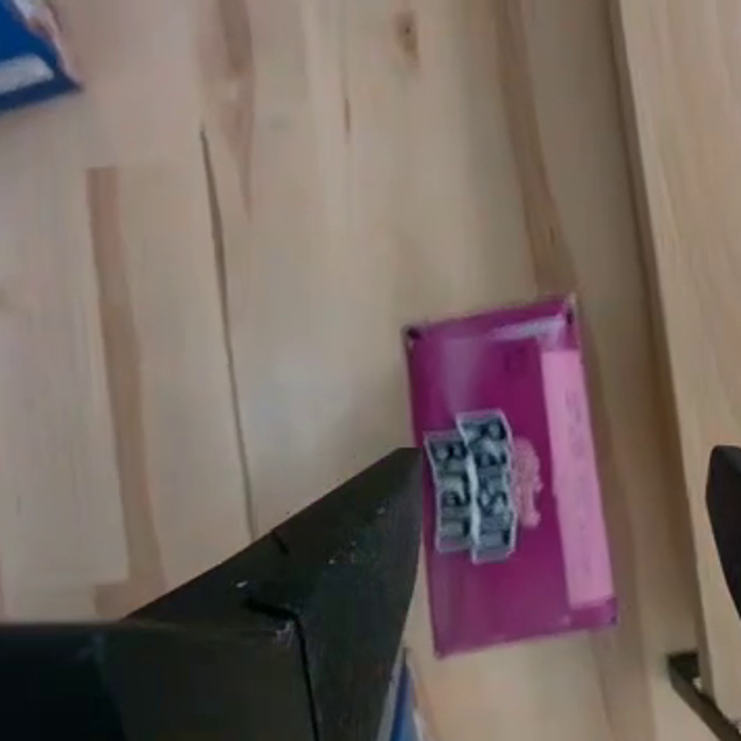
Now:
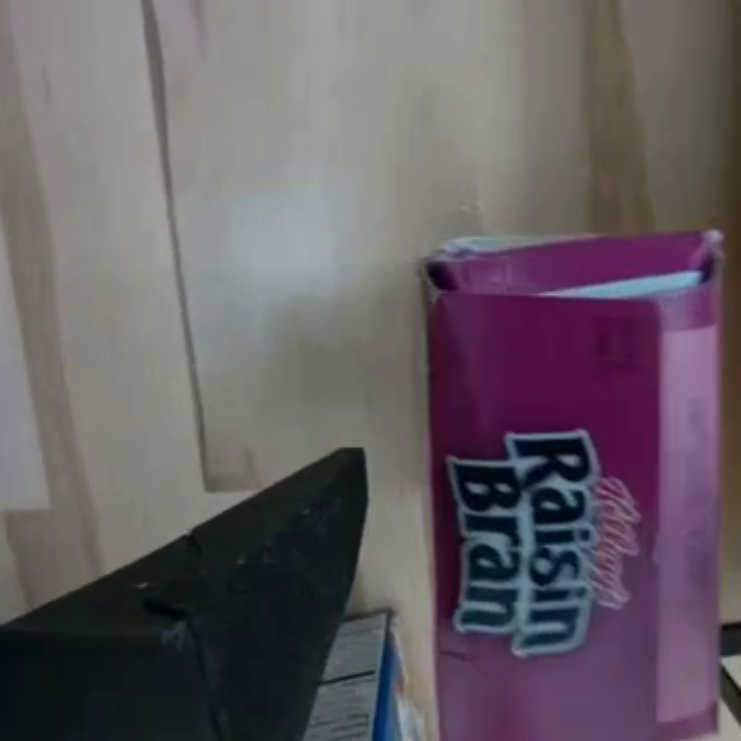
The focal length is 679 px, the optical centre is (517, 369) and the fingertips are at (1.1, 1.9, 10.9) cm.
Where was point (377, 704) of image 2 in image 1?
[395, 717]
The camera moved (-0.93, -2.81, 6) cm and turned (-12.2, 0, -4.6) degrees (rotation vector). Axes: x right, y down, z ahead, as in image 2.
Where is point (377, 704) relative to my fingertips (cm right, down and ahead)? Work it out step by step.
In image 1: (395, 717)
Lens distortion: small
Without the rotation = (395, 717) rotated by (12.2, 0, 4.6) degrees = (385, 541)
Disparity in y = 541 − 704 = -163 px
Pixels from centre = 541 − 369 = 172 px
Depth = (focal length × move down − pixels from centre × move ahead) / disparity = (679 × (-2.81) − 172 × 6) / (-163) = (-1907.99 − 1032) / (-163) = -2939.99 / (-163) = 18.0 cm
Right of the camera = (x − centre x) × depth / focal length = (377 − 517) × 18.0 / 679 = -3.7 cm
Down from the camera = (y − centre y) × depth / focal length = (704 − 369) × 18.0 / 679 = 8.9 cm
Offset = (right, down, depth) − fingertips = (-3.7, 8.9, 18.0) − (1.1, 1.9, 10.9) = (-4.8, 7.0, 7.1) cm
Between the fingers? no
